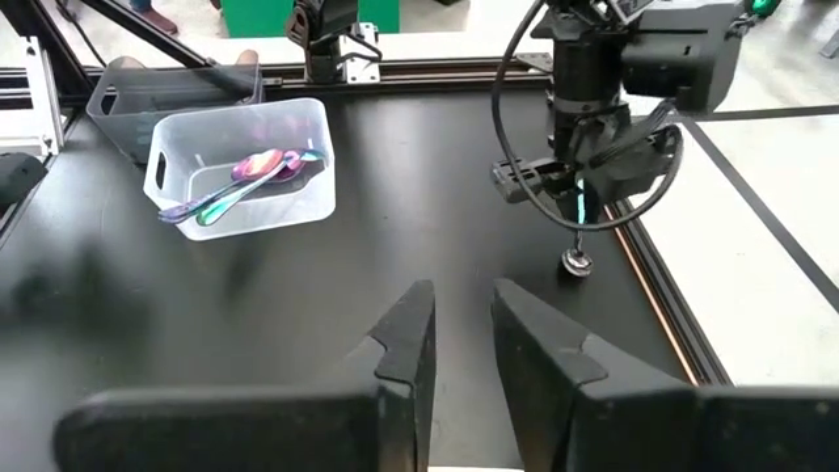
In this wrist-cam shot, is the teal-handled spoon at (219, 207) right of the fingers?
nope
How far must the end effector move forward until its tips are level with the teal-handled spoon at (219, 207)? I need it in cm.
approx. 33 centimetres
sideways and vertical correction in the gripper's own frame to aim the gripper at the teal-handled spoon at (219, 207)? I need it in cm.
22 centimetres to the left, then 7 centimetres down
